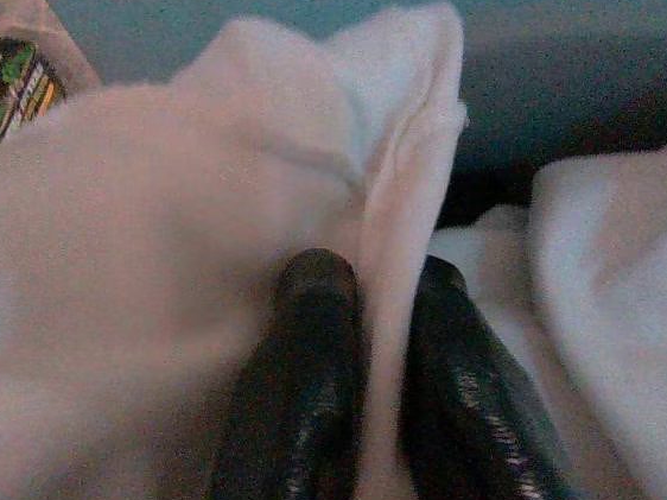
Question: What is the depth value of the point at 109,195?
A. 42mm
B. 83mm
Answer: B. 83mm

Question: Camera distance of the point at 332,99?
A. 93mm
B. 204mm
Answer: A. 93mm

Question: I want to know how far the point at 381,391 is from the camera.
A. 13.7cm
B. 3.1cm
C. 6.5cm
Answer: C. 6.5cm

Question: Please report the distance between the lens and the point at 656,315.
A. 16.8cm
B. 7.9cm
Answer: B. 7.9cm

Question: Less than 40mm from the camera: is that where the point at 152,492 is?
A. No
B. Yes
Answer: A. No

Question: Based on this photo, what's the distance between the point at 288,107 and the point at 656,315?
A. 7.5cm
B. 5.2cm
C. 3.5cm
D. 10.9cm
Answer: A. 7.5cm

